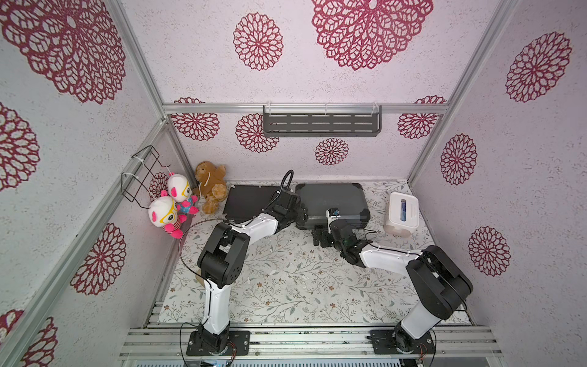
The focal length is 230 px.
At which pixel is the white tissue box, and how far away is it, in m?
(403, 218), 1.002 m
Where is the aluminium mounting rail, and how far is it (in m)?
(315, 341), 0.769 m
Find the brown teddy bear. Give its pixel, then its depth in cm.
(212, 189), 100.6 cm
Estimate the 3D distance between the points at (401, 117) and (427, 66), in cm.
20.8
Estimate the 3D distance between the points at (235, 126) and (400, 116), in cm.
73.4
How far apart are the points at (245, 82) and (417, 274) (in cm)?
86.0
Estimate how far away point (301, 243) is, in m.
1.00
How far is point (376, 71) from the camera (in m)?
0.85
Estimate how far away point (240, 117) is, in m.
1.00
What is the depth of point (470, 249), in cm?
87.7
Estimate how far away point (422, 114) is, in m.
0.99
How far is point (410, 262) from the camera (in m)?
0.51
